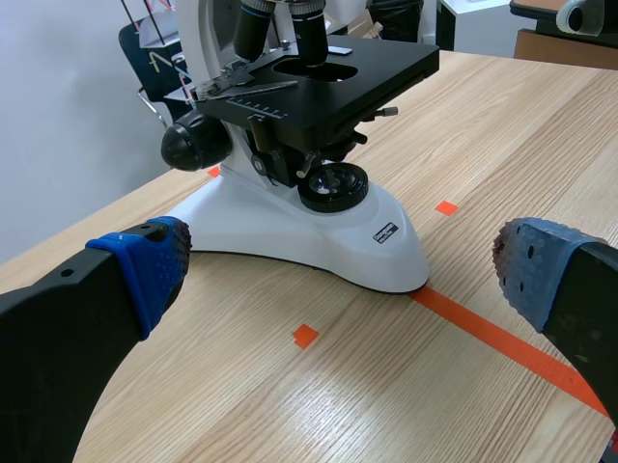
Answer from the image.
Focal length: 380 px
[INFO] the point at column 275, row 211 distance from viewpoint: 37cm
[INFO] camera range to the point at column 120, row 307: 9cm
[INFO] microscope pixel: column 290, row 183
